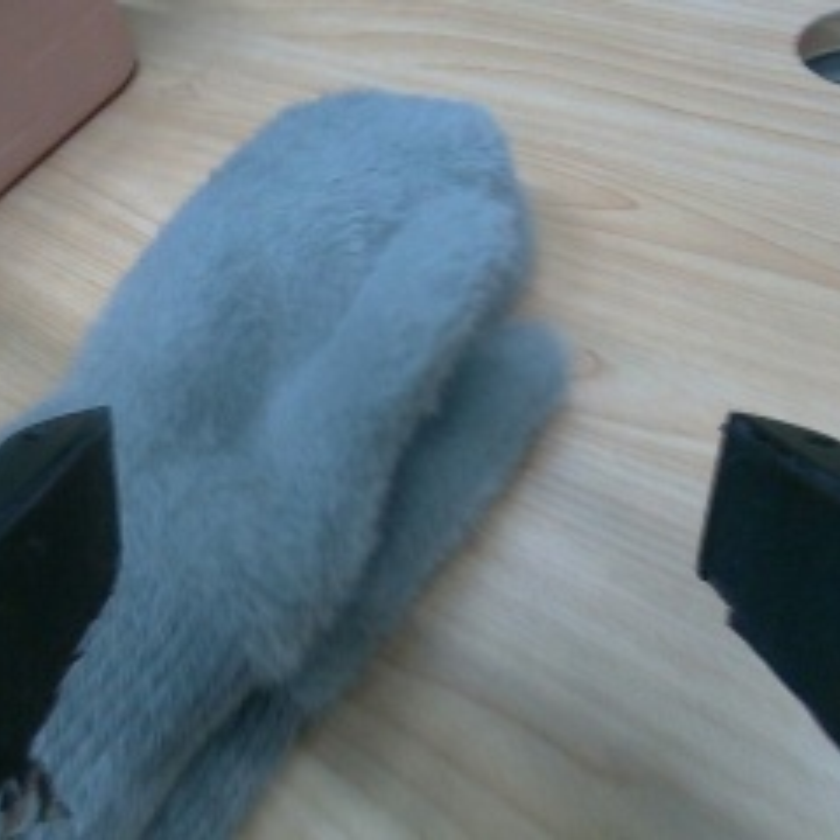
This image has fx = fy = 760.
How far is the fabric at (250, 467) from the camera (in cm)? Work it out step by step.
Real span: about 10.2 cm
Edges: (86, 339), (412, 594)
Apparent span = sqrt((412 - 86)^2 + (594 - 339)^2) = 414 px
Distance = focal length * real span / apparent span = 760 * 10.2 / 414 = 18.7 cm
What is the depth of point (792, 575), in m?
0.082
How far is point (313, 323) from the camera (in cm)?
18.0
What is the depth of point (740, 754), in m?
0.155
